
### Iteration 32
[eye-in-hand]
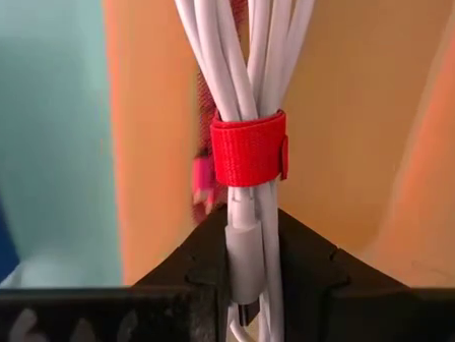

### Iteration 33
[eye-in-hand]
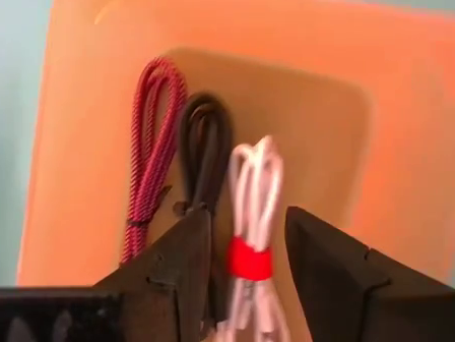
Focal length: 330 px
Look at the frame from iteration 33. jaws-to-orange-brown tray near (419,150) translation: 3.6 inches to the right, 0.2 inches up, 2.4 inches forward
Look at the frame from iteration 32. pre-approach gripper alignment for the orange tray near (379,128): 2.8 inches to the right, 0.6 inches up
